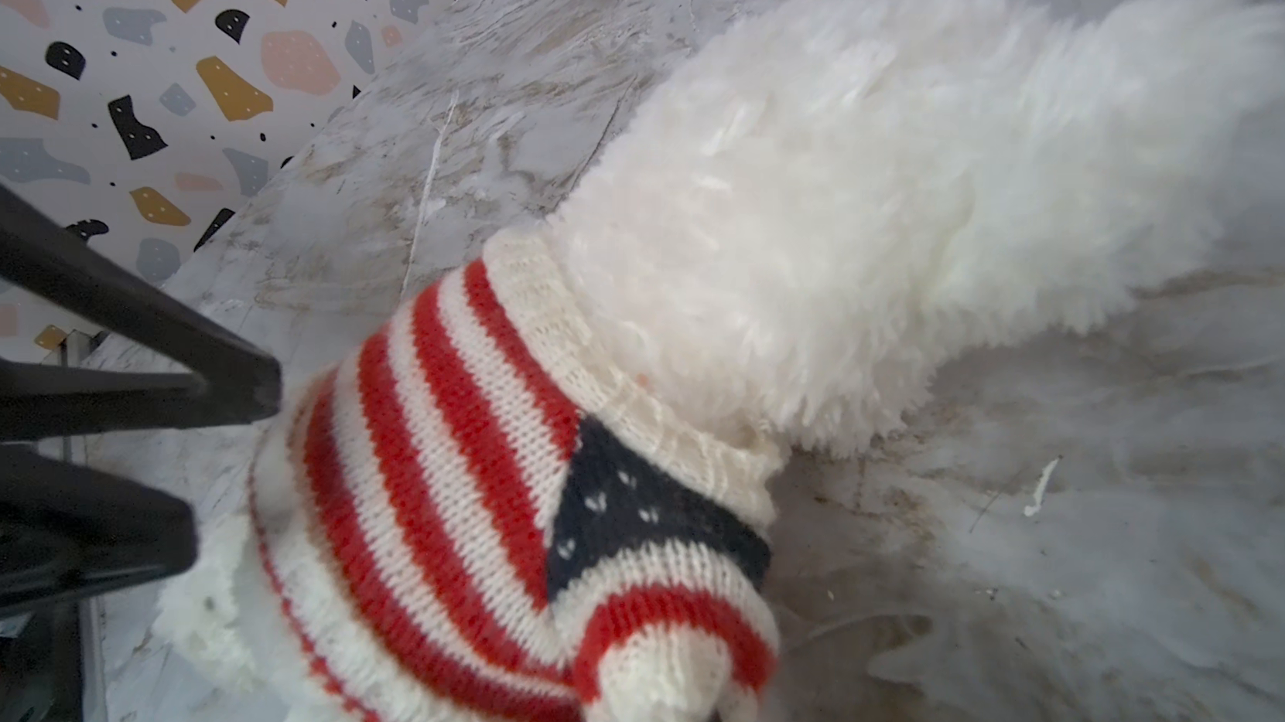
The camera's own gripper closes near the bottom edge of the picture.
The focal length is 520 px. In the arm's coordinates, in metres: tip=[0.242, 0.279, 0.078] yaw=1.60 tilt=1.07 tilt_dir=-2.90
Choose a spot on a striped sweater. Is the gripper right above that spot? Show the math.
Striped sweater: at (513, 550)
Where the gripper would land: (668, 721)
Gap right in the picture ≈ -0.020 m
Gap up in the picture ≈ 0.025 m
Picture right, in the arm's axes = (cos(yaw), sin(yaw)) = (cos(1.60), sin(1.60)) = (-0.029, 1.000)
Picture up, in the arm's axes = (-sin(yaw), cos(yaw)) = (-1.000, -0.029)
Move = gap right × picture right + gap up × picture up = -0.020 × (-0.029, 1.000) + 0.025 × (-1.000, -0.029) = (-0.024, -0.021) m
Goal = tip + move = (0.242, 0.279) + (-0.024, -0.021) = (0.218, 0.258) m
Distance to move = √((-0.024)² + (-0.021)²) = 0.032 m
Lined up (within 0.02 m)? 0.032 ≥ 0.02, so no
